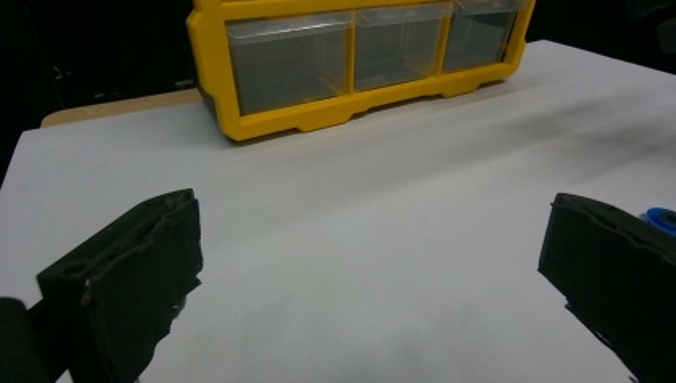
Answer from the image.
Report the depth value at the point at column 225, row 53. Answer in m. Leave out the unit. 0.273
Please estimate how far the point at column 233, row 300 lies from the point at column 388, row 347. Answer in m. Leave out the unit. 0.090
quick q: the point at column 254, row 123 farther from cam than the point at column 233, row 300? yes
The point at column 388, row 347 is how far from the camera, in m? Leave out the unit. 0.177
How far into the scene is the point at column 652, row 345, counting from the camera, in m? Leave out the unit. 0.065
What's the 3D distance the point at column 652, row 345 to the point at column 19, row 88, in m? Leave out the unit. 1.585
From this vantage point, how far off is the point at column 40, row 139, in m? Leave out the unit. 0.339
Let me know whether the point at column 19, row 88 is farther from the camera than 0.6 m. yes
